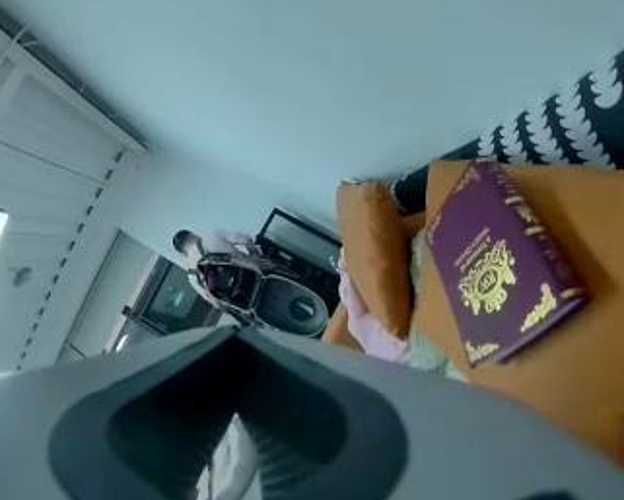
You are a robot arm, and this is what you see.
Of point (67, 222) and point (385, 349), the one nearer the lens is point (385, 349).
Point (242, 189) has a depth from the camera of 2.96 metres.
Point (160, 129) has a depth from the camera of 2.00 metres.
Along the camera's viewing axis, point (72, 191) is 2.27 metres out.
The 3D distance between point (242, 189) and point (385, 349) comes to 2.43 metres.
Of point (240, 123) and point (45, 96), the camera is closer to point (240, 123).
